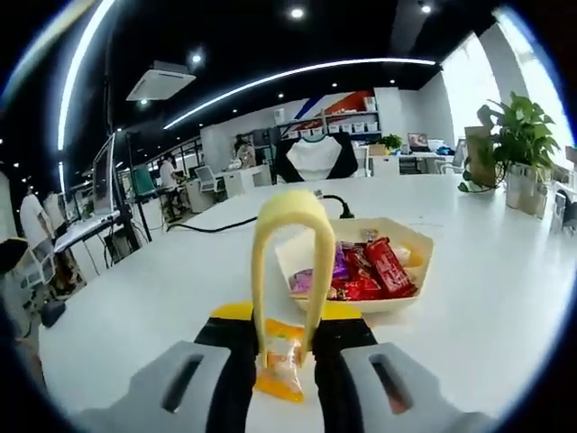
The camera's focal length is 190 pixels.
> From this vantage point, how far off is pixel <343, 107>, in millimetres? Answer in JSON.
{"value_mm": 4272}
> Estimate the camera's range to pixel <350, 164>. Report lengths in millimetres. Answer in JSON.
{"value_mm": 947}
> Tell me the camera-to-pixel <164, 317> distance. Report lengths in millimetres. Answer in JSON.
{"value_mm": 181}
